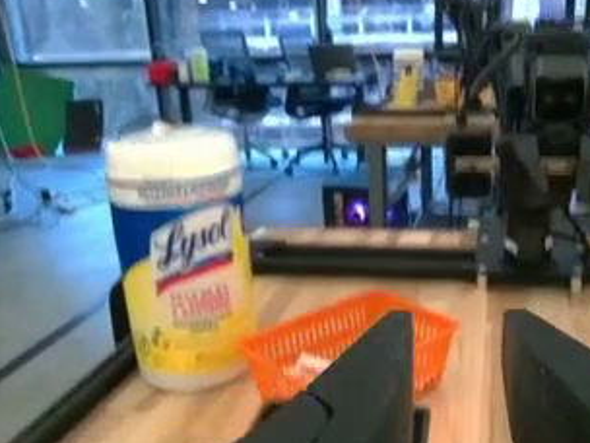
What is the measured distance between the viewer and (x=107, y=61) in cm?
529.8

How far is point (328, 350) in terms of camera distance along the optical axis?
0.576 m

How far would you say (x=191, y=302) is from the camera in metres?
0.546

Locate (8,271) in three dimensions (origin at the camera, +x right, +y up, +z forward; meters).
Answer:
(-1.503, -0.268, 3.649)

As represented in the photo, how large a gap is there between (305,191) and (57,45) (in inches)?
105.61

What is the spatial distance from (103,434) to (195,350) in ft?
0.306

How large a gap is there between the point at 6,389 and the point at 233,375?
2116mm

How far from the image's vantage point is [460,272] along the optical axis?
751 mm

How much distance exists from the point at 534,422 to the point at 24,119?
5.384m

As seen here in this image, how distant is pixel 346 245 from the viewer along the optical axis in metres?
0.863

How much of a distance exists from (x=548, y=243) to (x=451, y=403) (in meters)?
0.302

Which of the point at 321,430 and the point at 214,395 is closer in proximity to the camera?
the point at 321,430

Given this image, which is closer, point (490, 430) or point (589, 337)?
point (490, 430)

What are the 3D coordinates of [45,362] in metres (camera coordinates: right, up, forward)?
(-0.936, -0.540, 2.579)

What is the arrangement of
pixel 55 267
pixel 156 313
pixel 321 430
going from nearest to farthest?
pixel 321 430 < pixel 156 313 < pixel 55 267

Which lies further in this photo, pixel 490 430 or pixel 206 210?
pixel 206 210

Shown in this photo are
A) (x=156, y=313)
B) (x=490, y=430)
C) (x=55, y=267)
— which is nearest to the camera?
(x=490, y=430)

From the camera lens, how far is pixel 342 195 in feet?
9.375

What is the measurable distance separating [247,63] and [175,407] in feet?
14.525

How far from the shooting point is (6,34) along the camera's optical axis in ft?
18.136

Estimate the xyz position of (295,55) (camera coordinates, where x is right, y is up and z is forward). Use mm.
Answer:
(23, 1206, 4662)

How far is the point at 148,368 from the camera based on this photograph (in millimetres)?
579

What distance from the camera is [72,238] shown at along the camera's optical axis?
4.095 metres
